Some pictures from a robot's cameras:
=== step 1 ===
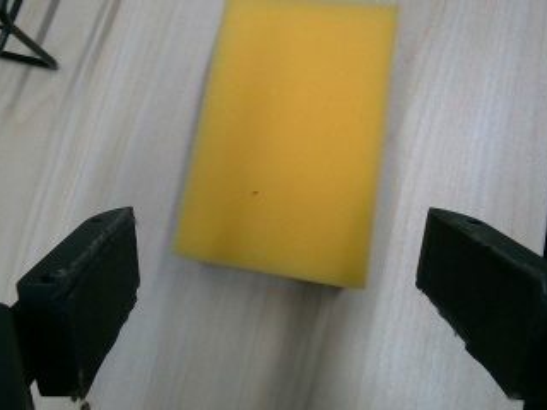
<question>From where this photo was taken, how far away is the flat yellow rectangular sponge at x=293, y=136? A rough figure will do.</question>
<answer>5 in</answer>
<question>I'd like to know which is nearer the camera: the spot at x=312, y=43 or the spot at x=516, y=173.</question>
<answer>the spot at x=312, y=43</answer>
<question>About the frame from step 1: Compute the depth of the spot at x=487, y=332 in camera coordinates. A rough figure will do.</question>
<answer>3 in</answer>
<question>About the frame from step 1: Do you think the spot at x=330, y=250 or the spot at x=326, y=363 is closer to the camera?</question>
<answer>the spot at x=330, y=250</answer>
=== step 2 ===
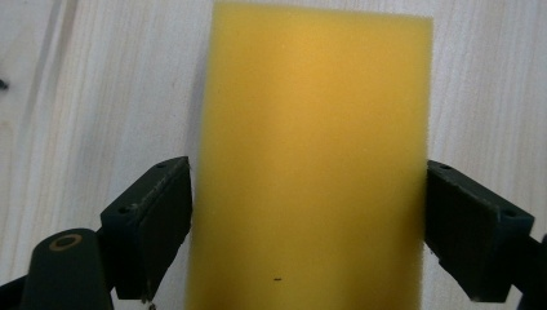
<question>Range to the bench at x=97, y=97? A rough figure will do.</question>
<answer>5 in</answer>
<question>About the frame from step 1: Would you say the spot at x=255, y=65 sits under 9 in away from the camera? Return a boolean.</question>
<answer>true</answer>
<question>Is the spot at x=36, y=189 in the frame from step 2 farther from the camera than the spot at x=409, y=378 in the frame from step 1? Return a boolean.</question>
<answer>false</answer>
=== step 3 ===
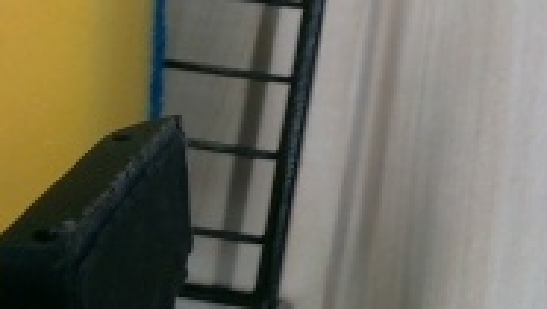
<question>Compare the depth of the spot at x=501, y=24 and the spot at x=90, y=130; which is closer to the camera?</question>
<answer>the spot at x=90, y=130</answer>
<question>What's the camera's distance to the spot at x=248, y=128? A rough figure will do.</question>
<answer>7 in</answer>
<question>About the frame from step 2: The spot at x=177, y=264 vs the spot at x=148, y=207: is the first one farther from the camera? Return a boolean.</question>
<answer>true</answer>
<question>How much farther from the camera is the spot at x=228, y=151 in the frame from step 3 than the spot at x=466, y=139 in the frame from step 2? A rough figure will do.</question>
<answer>2 in</answer>
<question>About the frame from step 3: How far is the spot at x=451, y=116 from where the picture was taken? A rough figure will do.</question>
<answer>7 in</answer>
